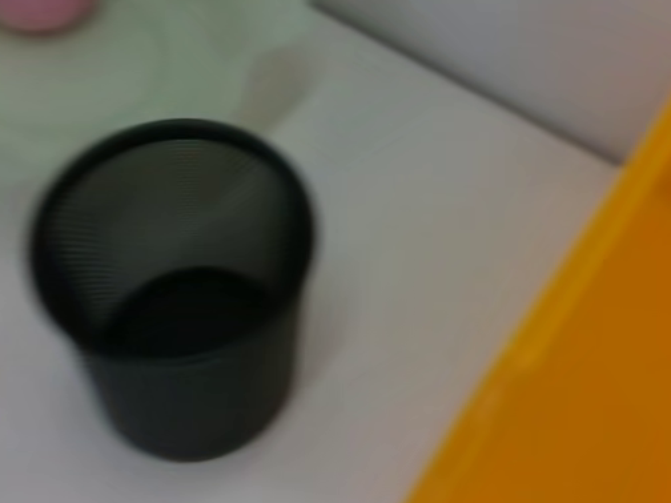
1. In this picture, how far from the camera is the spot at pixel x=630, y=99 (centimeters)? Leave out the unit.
36.6
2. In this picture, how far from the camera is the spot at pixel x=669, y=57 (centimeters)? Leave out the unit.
33.8
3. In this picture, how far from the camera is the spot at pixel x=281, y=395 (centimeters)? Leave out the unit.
30.6
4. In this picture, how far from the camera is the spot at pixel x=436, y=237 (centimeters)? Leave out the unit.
36.1
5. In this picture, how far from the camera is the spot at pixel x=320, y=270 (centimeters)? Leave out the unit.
35.1
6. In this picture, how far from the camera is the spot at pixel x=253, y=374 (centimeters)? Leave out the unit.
25.9
